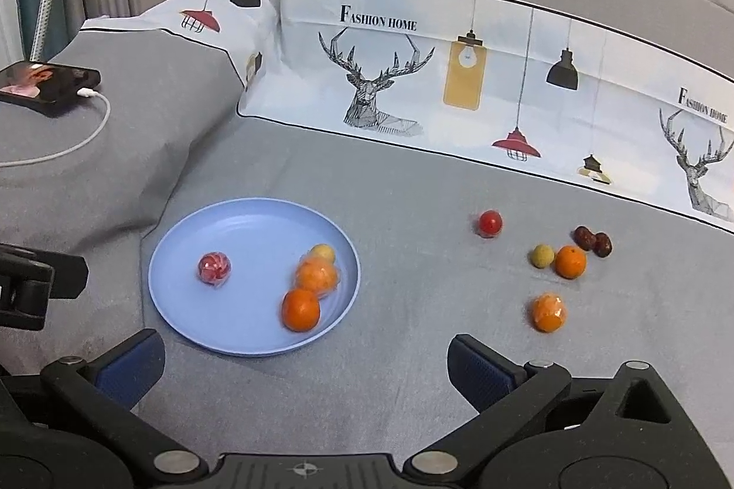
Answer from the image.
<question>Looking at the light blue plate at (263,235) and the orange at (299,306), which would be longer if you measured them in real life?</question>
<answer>The light blue plate</answer>
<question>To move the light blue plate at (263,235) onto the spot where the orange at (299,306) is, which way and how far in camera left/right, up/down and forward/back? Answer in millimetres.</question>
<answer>Right: 40 mm, down: 60 mm and back: 96 mm</answer>
